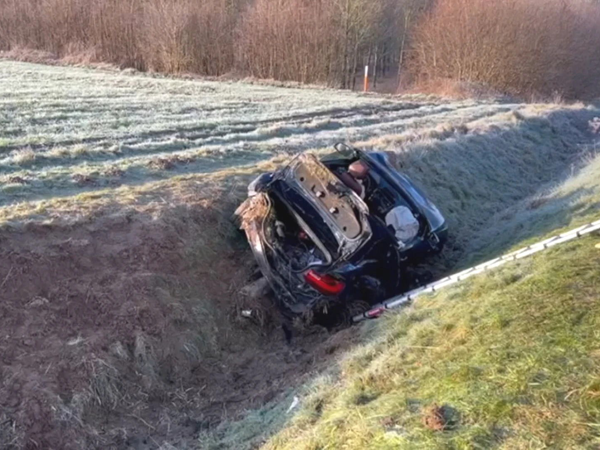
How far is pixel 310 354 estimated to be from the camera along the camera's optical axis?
6.73 meters

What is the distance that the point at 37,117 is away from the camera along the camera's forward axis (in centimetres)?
1548

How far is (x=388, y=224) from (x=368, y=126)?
10.6 meters

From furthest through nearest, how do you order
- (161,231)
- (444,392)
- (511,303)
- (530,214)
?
(530,214)
(161,231)
(511,303)
(444,392)

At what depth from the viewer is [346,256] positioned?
23.5ft

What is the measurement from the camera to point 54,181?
8.99 meters

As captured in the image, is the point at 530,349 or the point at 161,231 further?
the point at 161,231

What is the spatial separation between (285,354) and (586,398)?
11.2 feet

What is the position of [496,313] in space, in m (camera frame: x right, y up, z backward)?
(1.77, -0.80, -5.73)

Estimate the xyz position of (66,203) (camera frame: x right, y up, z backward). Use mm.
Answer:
(-2873, 264, -7478)

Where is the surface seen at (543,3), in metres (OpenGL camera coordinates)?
(13.79, 12.62, -36.17)

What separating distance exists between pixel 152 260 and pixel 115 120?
9.80m

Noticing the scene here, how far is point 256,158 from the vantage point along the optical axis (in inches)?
481

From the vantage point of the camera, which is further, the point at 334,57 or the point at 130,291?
the point at 334,57

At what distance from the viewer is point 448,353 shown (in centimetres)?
530

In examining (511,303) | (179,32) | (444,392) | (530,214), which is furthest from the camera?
(179,32)

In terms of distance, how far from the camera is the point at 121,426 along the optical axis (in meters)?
5.44

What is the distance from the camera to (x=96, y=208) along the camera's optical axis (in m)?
7.35

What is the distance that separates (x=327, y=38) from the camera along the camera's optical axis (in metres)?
34.0

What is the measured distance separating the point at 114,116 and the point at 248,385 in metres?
12.2

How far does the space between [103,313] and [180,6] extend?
30324mm

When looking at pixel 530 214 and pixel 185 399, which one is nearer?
pixel 185 399

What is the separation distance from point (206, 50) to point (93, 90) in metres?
12.7
